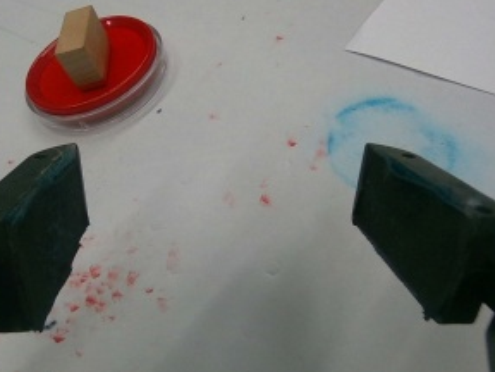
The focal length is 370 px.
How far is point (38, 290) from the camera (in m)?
0.079
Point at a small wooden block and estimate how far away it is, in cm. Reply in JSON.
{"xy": [83, 47], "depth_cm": 16.6}
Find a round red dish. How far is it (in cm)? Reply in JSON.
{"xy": [57, 99], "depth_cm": 19.1}
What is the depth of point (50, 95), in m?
0.194
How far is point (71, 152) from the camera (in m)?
0.101
